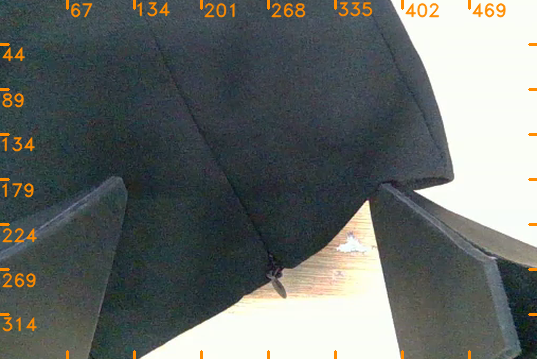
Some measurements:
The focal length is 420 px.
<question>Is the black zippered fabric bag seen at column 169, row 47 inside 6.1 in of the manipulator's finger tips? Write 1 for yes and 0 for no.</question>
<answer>1</answer>
